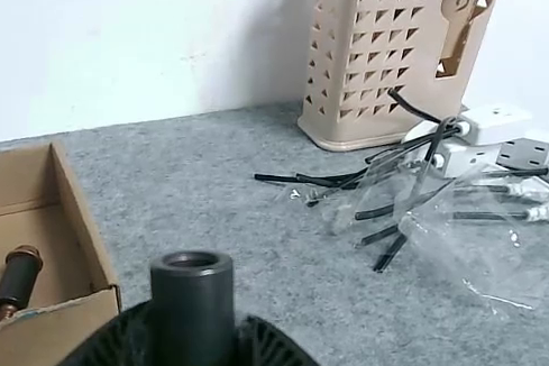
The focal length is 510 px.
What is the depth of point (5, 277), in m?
0.280
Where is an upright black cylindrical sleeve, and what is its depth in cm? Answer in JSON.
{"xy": [192, 301], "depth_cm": 11.3}
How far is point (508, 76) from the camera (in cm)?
58.7
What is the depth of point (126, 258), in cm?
32.5
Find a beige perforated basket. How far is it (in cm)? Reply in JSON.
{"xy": [400, 42], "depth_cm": 41.2}
